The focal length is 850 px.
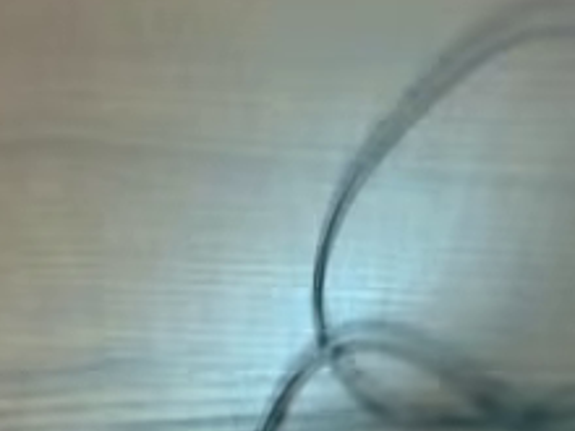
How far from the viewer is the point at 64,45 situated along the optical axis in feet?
1.325

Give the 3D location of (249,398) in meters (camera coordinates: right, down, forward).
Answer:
(-0.017, 0.080, 0.367)

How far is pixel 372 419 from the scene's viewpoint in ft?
1.182

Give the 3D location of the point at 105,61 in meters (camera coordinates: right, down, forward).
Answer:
(-0.086, -0.072, 0.400)

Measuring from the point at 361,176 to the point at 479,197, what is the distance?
2.03 inches

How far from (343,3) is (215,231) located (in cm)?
11.9

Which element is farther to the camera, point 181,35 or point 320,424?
point 181,35

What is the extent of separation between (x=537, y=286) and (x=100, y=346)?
0.193 meters

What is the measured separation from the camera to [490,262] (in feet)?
1.198

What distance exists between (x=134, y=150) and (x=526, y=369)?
19.9 centimetres

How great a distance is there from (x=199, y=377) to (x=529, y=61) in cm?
20.0

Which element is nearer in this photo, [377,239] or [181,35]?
[377,239]

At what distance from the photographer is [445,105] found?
37.8cm

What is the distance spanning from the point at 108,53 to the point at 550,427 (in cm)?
25.8

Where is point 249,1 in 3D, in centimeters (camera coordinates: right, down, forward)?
(-1.8, -9.9, 39.6)

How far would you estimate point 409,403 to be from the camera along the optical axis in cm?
36.0

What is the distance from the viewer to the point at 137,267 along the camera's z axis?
15.06 inches

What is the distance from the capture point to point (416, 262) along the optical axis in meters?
0.369

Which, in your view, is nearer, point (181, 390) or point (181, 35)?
point (181, 390)

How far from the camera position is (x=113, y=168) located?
391 mm

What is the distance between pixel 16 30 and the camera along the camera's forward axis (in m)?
0.408
